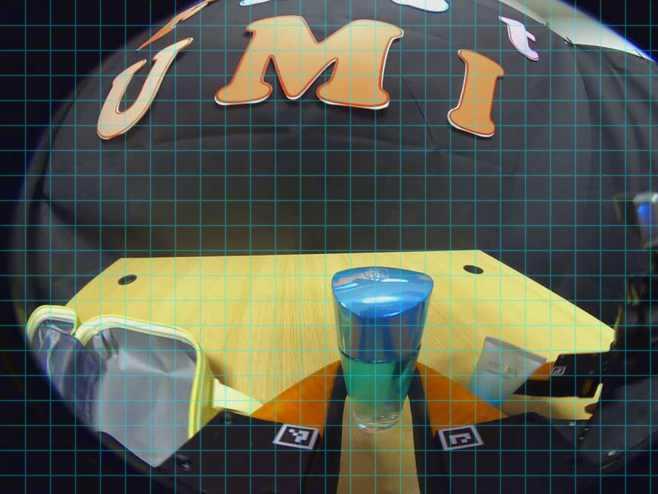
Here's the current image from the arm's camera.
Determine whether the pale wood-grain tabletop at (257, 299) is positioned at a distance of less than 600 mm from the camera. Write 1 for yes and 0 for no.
1
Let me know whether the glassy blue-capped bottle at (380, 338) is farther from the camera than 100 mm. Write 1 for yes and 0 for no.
0
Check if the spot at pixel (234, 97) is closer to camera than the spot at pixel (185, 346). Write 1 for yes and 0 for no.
0
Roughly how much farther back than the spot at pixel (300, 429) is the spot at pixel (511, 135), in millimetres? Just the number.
433
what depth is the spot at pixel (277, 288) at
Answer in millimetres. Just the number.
483
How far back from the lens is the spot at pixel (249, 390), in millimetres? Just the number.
240
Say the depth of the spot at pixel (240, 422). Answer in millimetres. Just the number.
68
